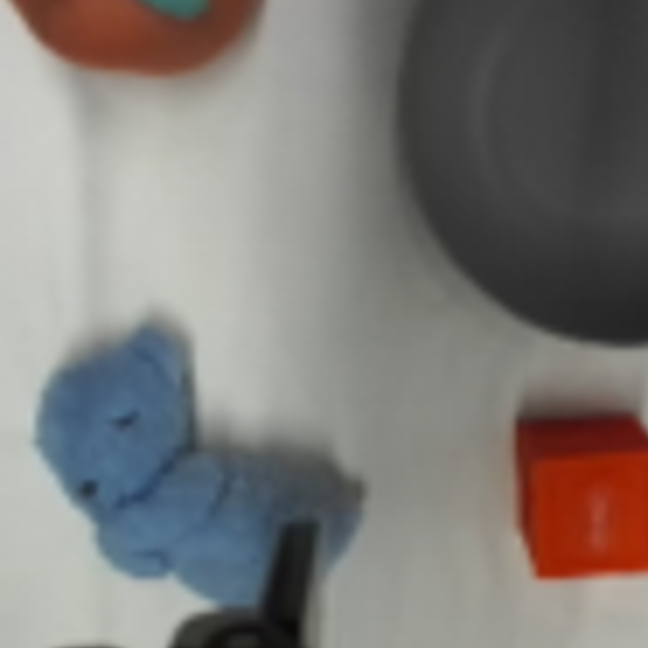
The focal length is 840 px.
- What depth would a depth sensor at the camera report for the bowl @ (644, 135)? Spell it out.
- thirty-six centimetres
- I'd like the distance from the camera to the orange-red cube @ (588, 491). Spell it out.
- thirty-four centimetres
- is the light blue soft toy @ (170, 463) closer than 20 centimetres to the camera
Return a boolean.
- false
- Tell me how far into the scene the point at (609, 94) sits, measured from the camera. Spell it out.
- thirty-six centimetres
